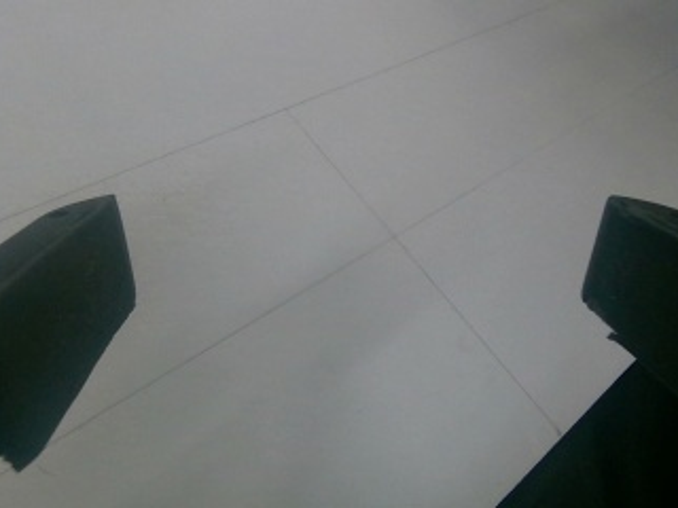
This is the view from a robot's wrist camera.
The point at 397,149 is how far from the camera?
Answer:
24.6 centimetres
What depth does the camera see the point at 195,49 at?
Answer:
25.5 centimetres
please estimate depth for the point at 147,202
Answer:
20.2 centimetres
